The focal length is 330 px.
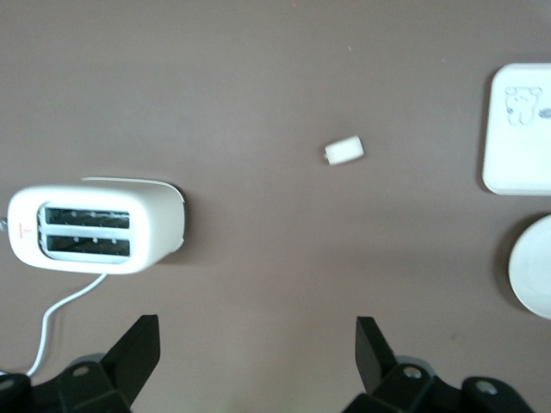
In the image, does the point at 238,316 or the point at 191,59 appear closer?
the point at 191,59

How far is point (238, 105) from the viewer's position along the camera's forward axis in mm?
604

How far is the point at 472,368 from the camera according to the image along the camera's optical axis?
0.651m

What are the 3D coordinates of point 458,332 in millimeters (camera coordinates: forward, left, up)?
(642, -350, -238)

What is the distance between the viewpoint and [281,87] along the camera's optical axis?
59.6 centimetres

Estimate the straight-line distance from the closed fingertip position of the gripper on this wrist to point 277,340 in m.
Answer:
0.537

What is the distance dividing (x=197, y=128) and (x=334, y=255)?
34.8cm

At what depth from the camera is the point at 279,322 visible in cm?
65.8

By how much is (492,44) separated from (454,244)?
1.167ft

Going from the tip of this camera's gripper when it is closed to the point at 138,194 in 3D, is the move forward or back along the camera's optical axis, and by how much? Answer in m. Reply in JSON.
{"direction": "forward", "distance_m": 0.341}

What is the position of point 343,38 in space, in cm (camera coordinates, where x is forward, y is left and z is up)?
(57.9, -11.5, 30.0)

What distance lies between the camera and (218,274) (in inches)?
25.65

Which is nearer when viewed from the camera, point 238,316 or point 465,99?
point 465,99

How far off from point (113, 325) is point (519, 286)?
2.595ft

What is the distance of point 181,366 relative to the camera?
68.3cm

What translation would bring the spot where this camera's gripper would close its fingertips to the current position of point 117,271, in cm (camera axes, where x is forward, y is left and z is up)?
(33.6, 23.2, -3.0)

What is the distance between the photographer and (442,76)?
579 mm

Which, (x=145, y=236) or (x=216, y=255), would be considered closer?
(x=145, y=236)

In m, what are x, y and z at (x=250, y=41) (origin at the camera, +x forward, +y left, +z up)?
(0.588, 0.050, 0.299)

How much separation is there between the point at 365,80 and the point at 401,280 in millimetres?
374

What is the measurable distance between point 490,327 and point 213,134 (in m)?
0.642

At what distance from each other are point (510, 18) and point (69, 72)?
785 millimetres

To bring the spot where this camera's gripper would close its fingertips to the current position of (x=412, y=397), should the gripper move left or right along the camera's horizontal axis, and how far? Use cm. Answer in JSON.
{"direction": "right", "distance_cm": 4.8}

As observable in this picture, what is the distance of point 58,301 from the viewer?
67.6 centimetres

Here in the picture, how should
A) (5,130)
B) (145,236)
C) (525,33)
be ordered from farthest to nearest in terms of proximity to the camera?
(5,130) → (525,33) → (145,236)

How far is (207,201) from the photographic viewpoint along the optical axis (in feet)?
2.075

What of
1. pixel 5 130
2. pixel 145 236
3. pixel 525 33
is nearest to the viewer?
pixel 145 236
